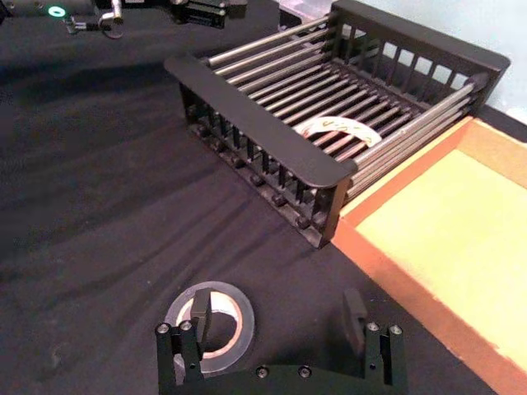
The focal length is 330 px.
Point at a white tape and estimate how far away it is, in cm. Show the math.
Pixel: (324, 123)
Opposite edges: (299, 124), (378, 135)
Span in the image = √((378 - 299)² + (135 - 124)²) = 80 px
Real span ≈ 8.4 cm
Depth = focal length · real span / span in the image = 330 · 8.4 / 80 = 34.6 cm
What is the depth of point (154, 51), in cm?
50.7
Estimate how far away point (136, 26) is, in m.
0.570
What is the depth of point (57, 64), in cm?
48.3
